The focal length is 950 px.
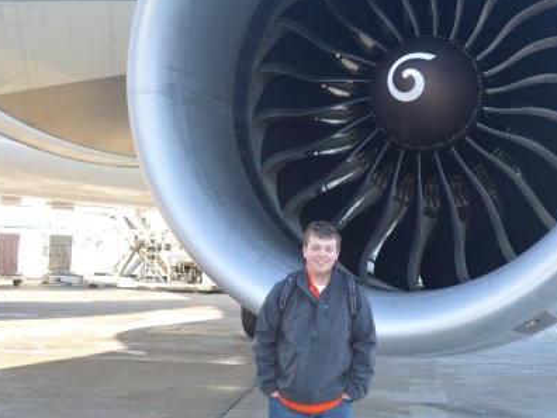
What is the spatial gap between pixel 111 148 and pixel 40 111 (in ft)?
2.62

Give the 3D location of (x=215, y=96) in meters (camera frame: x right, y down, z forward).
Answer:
(-0.25, -0.45, 3.82)

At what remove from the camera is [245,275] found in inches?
131

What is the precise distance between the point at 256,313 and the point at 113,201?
6.78 metres

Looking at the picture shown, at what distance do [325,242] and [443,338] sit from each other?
666 millimetres

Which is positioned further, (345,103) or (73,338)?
(73,338)

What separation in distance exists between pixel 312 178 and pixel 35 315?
7.82m

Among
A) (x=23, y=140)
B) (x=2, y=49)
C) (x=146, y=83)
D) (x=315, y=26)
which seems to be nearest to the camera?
(x=146, y=83)

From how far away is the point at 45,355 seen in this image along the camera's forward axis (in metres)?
7.11

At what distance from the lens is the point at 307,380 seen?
99.6 inches

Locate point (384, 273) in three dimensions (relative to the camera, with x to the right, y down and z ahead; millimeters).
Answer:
(456, 278, 4074)

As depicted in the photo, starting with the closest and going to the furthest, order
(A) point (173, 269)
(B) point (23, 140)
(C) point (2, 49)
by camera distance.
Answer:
(C) point (2, 49)
(B) point (23, 140)
(A) point (173, 269)

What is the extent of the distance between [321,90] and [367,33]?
13.2 inches

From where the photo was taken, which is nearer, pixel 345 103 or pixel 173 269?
pixel 345 103

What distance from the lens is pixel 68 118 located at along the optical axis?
6.16 metres

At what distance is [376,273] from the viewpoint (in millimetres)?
4070

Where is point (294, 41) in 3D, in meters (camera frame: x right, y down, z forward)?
(0.07, -0.75, 4.25)

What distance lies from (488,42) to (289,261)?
1.50 metres

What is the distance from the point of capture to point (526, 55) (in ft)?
12.8

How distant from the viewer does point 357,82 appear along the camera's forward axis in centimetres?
414

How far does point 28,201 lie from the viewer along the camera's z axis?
13133 mm

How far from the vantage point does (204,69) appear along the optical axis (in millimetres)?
3755

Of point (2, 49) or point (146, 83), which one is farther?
point (2, 49)
